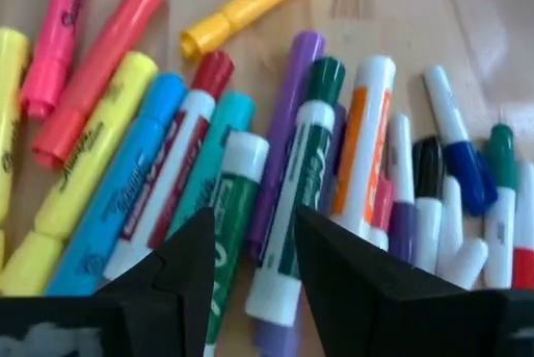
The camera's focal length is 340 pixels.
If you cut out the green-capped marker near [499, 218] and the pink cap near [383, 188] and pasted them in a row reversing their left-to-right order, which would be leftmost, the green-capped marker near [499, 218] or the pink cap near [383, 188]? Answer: The green-capped marker.
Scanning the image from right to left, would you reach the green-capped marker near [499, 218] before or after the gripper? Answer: Before.
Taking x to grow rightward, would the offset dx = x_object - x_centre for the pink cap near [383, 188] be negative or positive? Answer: Positive.
